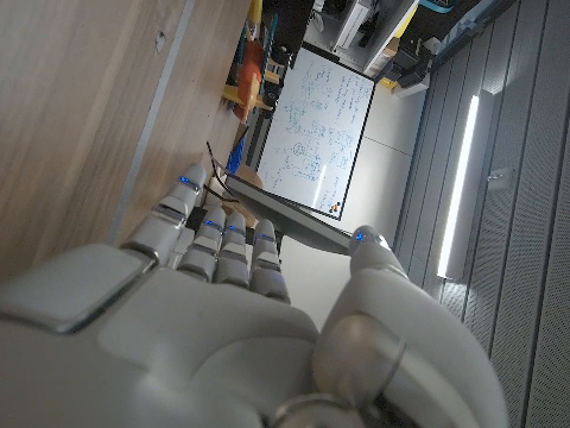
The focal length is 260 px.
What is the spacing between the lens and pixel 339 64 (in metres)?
2.05

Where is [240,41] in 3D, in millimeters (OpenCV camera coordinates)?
(-109, -394, 661)

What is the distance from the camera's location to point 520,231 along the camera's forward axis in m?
1.40

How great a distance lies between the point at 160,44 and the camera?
237 mm

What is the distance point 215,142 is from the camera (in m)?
0.79

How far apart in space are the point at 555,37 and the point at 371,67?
1052mm

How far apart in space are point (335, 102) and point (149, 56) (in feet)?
6.61

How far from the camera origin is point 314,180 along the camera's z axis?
2.08 metres

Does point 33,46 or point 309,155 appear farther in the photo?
point 309,155

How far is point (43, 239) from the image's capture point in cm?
15.9

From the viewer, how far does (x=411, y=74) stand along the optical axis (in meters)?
2.10

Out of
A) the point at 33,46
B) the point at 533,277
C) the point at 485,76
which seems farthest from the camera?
the point at 485,76

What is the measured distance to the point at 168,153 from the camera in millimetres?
329

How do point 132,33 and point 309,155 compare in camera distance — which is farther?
point 309,155

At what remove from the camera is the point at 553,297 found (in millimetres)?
1192

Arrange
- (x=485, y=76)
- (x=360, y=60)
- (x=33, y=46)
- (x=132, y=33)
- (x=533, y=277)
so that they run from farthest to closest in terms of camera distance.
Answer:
(x=360, y=60) → (x=485, y=76) → (x=533, y=277) → (x=132, y=33) → (x=33, y=46)

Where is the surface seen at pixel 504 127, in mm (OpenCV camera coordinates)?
(1333, -481, 1600)

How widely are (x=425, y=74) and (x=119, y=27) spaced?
244.6 cm

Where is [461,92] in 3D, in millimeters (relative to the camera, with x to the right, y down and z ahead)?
(1349, -856, 2021)

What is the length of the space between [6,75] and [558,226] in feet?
5.95

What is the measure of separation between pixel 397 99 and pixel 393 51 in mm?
443

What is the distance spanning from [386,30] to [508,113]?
37.21 inches

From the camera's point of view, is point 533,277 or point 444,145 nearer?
point 533,277
